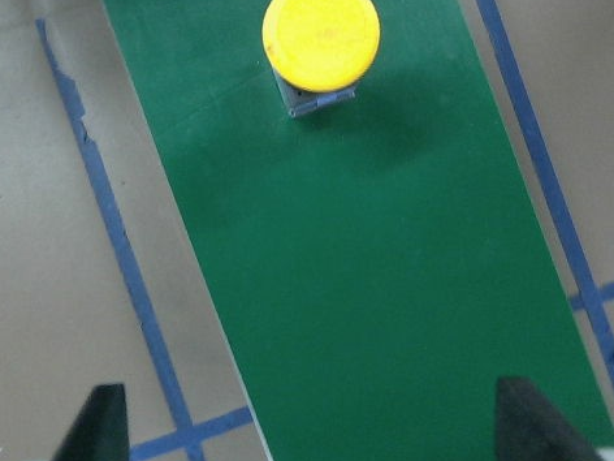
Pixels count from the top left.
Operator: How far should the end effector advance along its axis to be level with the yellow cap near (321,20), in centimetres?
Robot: Approximately 7.0 centimetres.
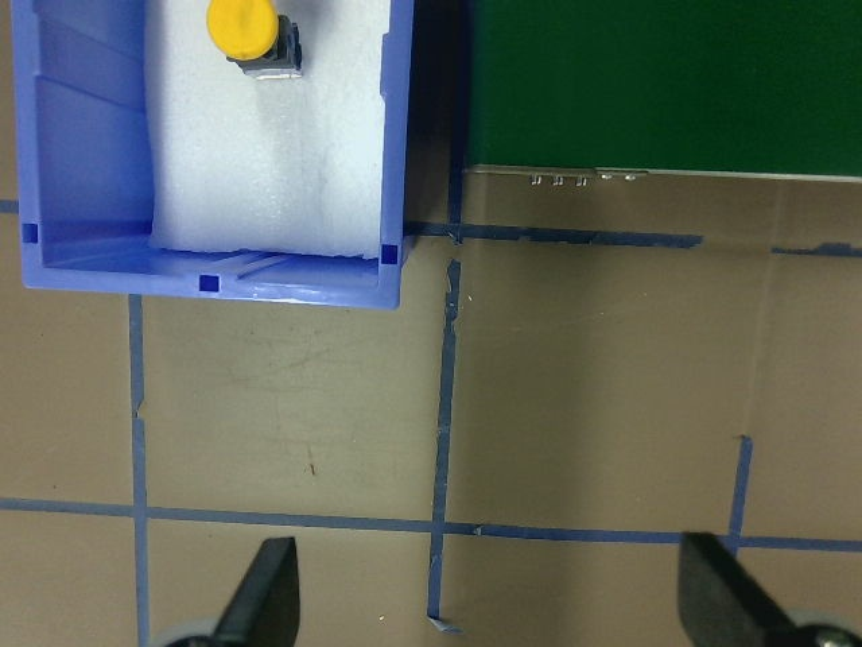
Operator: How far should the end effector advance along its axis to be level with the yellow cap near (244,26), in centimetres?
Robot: Approximately 20.7 centimetres.
